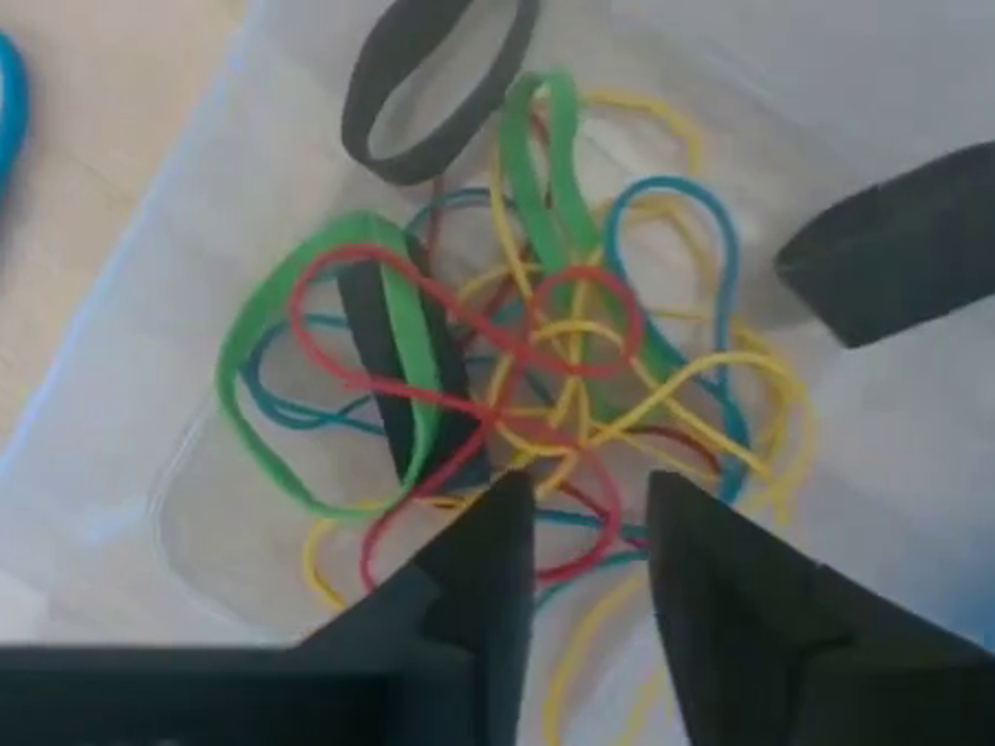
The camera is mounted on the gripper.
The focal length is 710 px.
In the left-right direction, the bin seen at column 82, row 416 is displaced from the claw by 12 cm left.
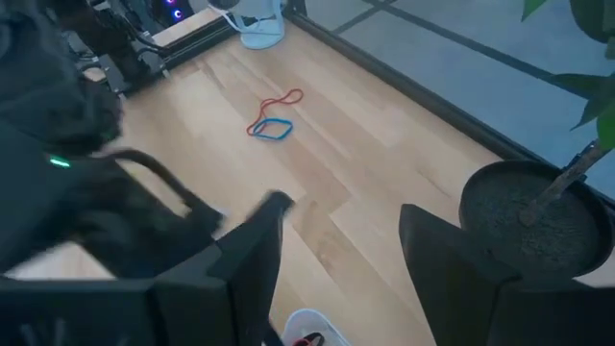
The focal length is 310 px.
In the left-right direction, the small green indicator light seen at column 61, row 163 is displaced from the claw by 13 cm left.
